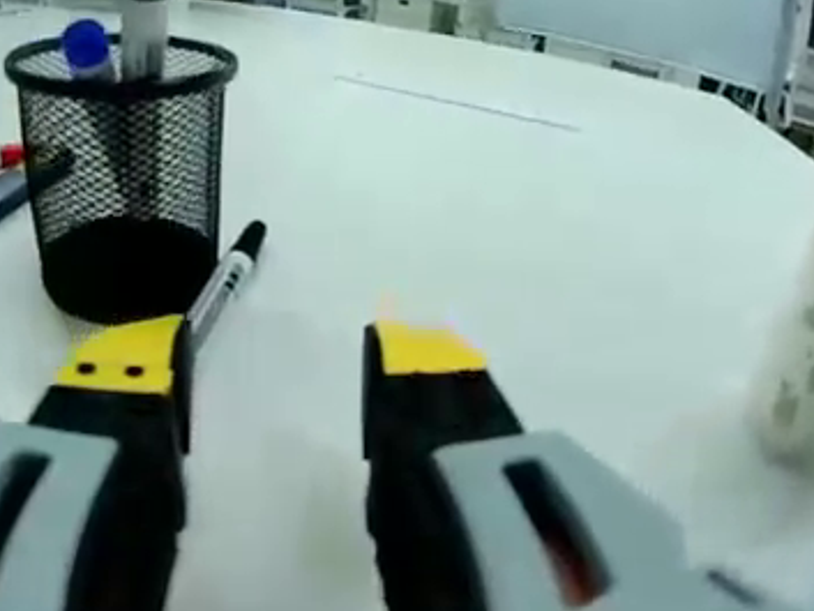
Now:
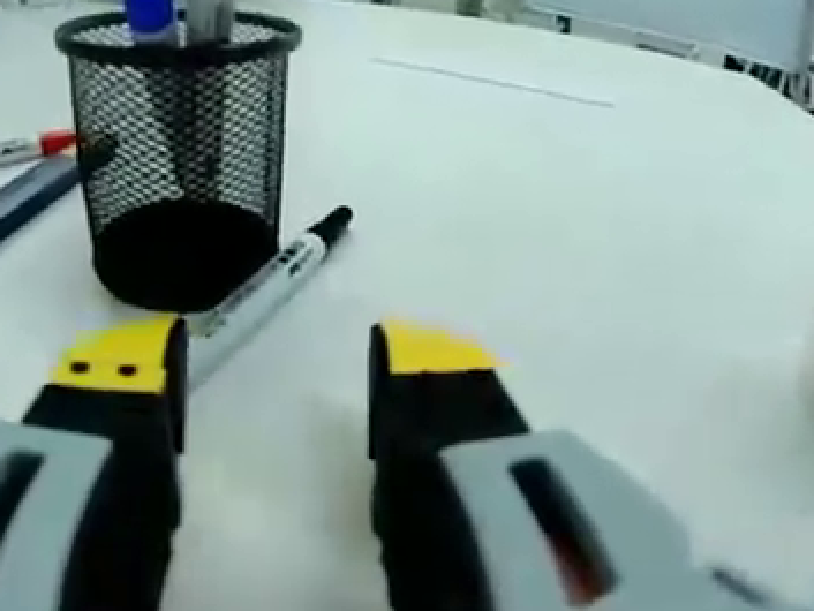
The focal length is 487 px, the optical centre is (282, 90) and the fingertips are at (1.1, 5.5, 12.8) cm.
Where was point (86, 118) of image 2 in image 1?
[33, 141]
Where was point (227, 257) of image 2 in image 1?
[168, 271]
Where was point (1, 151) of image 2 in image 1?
out of view
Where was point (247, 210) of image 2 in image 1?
[188, 227]
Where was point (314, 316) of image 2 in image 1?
[252, 332]
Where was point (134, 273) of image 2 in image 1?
[79, 287]
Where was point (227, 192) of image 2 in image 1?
[168, 210]
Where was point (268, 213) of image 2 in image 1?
[208, 230]
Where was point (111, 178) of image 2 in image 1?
[59, 196]
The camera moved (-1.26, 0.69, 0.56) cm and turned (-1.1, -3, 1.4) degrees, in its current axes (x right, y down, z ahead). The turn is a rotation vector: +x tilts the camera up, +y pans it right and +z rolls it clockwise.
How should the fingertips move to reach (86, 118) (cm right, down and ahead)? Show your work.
Same point in image 1: (33, 141)
Lens distortion: too large to triangulate
Depth by eye ≈ 15.0 cm
Right of the camera ≈ -6.4 cm
Down from the camera ≈ 0.9 cm
Offset = (right, down, depth) - fingertips = (-6.4, 0.9, 15.0) - (1.1, 5.5, 12.8) = (-7.5, -4.6, 2.2) cm
If I closed now, would that point be between the fingertips? no
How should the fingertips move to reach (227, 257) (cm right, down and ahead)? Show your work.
Same point in image 1: (168, 271)
Lens distortion: too large to triangulate
Depth by eye ≈ 16.3 cm
Right of the camera ≈ -1.9 cm
Down from the camera ≈ 5.9 cm
Offset = (right, down, depth) - fingertips = (-1.9, 5.9, 16.3) - (1.1, 5.5, 12.8) = (-3.0, 0.4, 3.5) cm
If I closed now, would that point be between the fingertips? no
